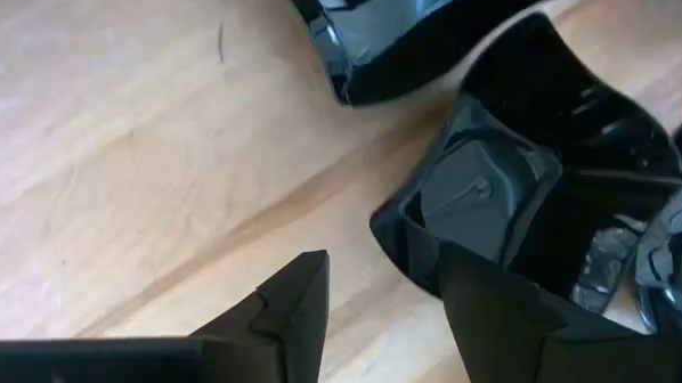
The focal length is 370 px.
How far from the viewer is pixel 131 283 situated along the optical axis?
129 millimetres

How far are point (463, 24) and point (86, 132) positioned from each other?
0.426 feet

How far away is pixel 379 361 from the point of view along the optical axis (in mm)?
150

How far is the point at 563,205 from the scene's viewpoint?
13.1 cm

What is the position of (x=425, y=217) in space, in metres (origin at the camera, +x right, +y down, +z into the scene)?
(0.030, 0.009, 0.130)

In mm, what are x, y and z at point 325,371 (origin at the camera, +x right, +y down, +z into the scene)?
(-6, 71, 146)

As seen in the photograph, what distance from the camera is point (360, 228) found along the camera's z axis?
0.469 feet

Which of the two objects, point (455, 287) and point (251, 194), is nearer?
point (455, 287)

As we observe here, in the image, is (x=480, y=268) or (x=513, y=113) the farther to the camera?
(x=513, y=113)

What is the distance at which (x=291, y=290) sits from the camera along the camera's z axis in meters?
0.07

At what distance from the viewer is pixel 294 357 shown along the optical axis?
67 millimetres

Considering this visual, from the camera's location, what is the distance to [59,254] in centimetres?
12.4

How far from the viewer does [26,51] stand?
0.12 metres

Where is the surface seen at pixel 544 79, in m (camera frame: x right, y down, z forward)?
(0.069, -0.038, 0.123)

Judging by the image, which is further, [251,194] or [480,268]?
[251,194]

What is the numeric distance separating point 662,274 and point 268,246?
157 mm

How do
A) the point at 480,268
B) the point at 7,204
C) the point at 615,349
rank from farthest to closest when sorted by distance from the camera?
the point at 7,204, the point at 480,268, the point at 615,349

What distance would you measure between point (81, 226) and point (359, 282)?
0.328ft

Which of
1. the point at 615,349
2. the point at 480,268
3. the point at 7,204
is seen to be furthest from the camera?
the point at 7,204

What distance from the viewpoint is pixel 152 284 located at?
0.13 meters

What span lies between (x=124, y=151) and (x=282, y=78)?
0.193 ft

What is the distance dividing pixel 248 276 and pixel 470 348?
0.08m
